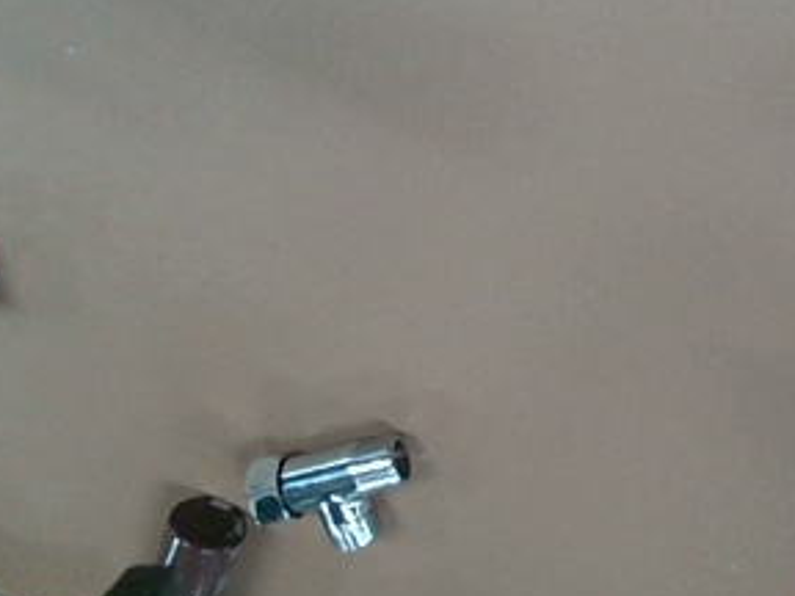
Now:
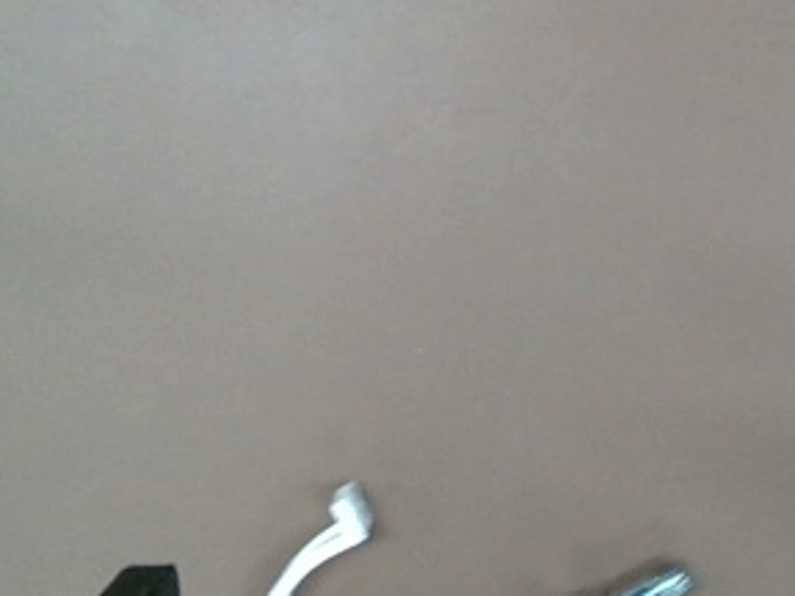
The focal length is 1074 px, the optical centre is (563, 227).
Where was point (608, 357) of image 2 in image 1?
[347, 120]
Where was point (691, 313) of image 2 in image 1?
[483, 78]
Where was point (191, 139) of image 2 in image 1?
out of view
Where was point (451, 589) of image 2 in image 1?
[96, 395]
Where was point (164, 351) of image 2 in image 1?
out of view
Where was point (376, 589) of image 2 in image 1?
out of view
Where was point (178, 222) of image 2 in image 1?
out of view
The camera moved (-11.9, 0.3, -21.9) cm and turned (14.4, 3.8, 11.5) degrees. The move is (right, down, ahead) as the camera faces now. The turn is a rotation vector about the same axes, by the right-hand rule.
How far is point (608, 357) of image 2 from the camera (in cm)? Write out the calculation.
In image 1: (347, 120)
Lens distortion: small
With the camera's turn undone = (347, 120) rotated by (-14.4, -3.8, -11.5) degrees = (279, 444)
Disparity in x = 279 - 608 = -329 px
Pixels from centre = 279 - 563 = -284 px
Depth = (focal length * move right - pixels from centre * move ahead) / disparity = (1074 * (-11.9) - (-284) * (-21.9)) / (-329) = (-12780.6 - 6219.6) / (-329) = -19000.2 / (-329) = 57.8 cm
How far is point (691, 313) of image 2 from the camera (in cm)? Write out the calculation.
In image 1: (483, 78)
Lens distortion: small
With the camera's turn undone = (483, 78) rotated by (-14.4, -3.8, -11.5) degrees = (410, 374)
Disparity in x = 410 - 691 = -281 px
Pixels from centre = 410 - 563 = -153 px
Depth = (focal length * move right - pixels from centre * move ahead) / disparity = (1074 * (-11.9) - (-153) * (-21.9)) / (-281) = (-12780.6 - 3350.7) / (-281) = -16131.3 / (-281) = 57.4 cm
